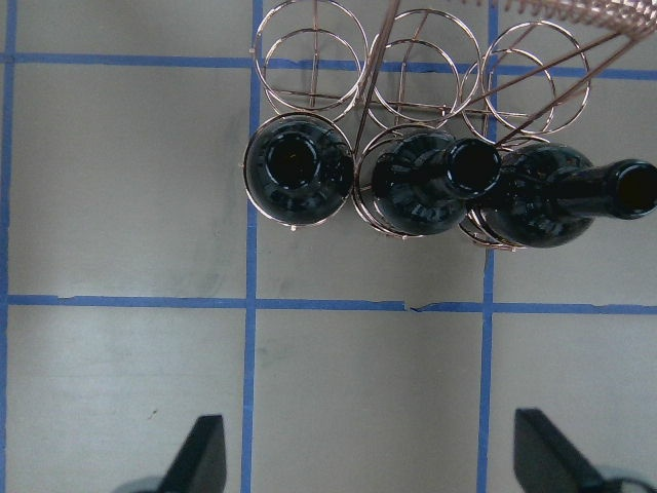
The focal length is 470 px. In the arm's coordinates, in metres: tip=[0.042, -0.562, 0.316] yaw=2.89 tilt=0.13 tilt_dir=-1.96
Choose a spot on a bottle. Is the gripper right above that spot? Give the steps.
Bottle: pixel (309, 146)
Where the gripper would land: (338, 316)
Offset right in the image ≈ -0.020 m
Offset up in the image ≈ 0.109 m
Image right, in the arm's axes = (cos(yaw), sin(yaw)) = (cos(2.89), sin(2.89)) = (-0.969, 0.249)
Image up, in the arm's axes = (-sin(yaw), cos(yaw)) = (-0.249, -0.969)
Move = offset right × image right + offset up × image up = -0.020 × (-0.969, 0.249) + 0.109 × (-0.249, -0.969) = (-0.008, -0.111) m
New position = tip + move = (0.042, -0.562) + (-0.008, -0.111) = (0.034, -0.673) m
Distance to move = √((-0.008)² + (-0.111)²) = 0.111 m
Lined up (within 0.02 m)? 0.111 ≥ 0.02, so no
